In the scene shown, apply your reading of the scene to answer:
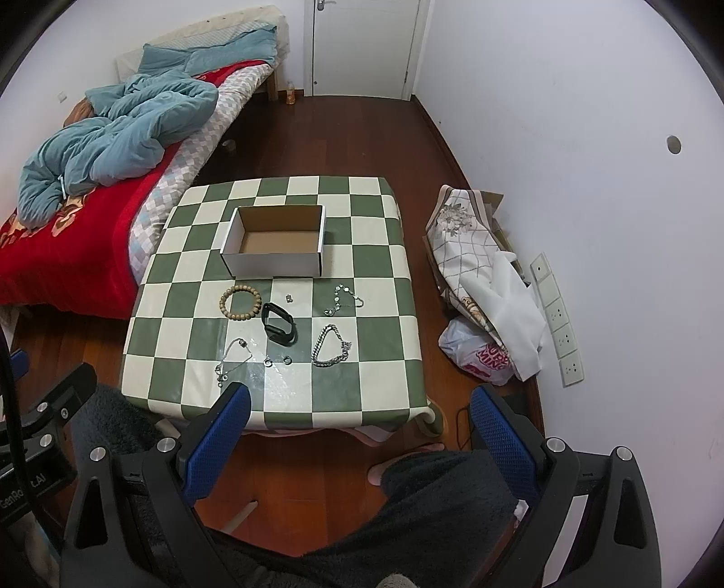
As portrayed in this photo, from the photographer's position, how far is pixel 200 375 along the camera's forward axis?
0.41 meters

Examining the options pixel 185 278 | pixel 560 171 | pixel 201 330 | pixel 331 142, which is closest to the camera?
pixel 201 330

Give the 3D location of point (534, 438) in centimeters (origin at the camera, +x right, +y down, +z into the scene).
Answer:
(5.6, 4.2, 7.0)

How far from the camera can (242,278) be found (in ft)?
1.65

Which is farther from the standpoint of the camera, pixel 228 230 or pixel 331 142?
pixel 331 142

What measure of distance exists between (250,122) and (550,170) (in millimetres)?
1971

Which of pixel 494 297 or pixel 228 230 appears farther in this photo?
pixel 494 297

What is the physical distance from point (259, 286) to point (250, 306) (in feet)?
0.15

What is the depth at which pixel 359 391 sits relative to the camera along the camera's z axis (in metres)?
0.43

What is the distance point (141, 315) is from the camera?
1.452ft

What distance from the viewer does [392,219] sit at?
606 millimetres

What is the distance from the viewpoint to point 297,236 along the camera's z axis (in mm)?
557

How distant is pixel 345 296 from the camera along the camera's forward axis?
503 mm

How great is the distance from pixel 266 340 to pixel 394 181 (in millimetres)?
1231

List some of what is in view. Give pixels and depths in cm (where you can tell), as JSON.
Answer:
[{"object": "wooden bead bracelet", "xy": [240, 302]}, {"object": "empty white cardboard box", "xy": [275, 248]}, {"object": "black wristband", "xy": [279, 324], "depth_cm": 46.6}, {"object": "plastic bag", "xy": [484, 353], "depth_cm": 78.1}, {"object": "green-and-cream checkered table", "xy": [366, 253], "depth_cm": 55.2}, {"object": "thin silver necklace", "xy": [231, 360]}]

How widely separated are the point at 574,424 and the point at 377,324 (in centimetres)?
72.0

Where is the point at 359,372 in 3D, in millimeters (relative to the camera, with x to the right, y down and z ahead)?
(-1, 103, 442)

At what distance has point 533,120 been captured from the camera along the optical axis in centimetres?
70.2
